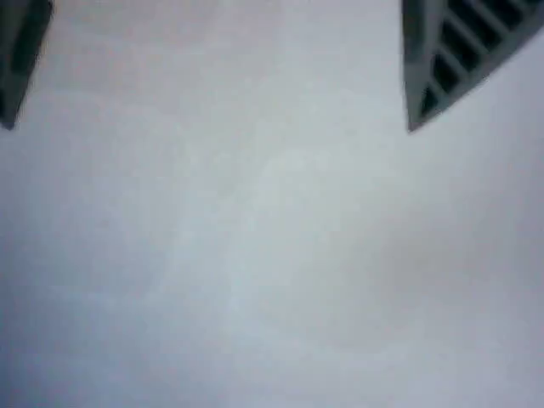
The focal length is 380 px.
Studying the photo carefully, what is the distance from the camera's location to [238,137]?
0.24 m

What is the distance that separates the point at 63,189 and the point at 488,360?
272 mm

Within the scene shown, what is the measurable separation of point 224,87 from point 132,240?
0.363 feet

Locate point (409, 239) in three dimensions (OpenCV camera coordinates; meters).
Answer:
(0.082, 0.021, 0.228)

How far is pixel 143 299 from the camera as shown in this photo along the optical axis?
0.23m

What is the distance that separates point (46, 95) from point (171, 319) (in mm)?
162

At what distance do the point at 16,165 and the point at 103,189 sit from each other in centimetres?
5.8

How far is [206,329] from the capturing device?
22.7cm

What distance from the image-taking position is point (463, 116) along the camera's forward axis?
0.766ft

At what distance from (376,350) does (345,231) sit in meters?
0.07

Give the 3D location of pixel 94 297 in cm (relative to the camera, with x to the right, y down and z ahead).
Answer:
(-10.6, 5.6, 23.2)

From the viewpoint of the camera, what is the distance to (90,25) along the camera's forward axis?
24.8 cm

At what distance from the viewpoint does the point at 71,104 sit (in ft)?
0.80

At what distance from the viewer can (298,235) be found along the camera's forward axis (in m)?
0.23

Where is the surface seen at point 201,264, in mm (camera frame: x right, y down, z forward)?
(-43, 36, 231)

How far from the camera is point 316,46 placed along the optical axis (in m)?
0.24

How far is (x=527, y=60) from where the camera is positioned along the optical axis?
0.23 m

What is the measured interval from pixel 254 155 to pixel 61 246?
0.428ft
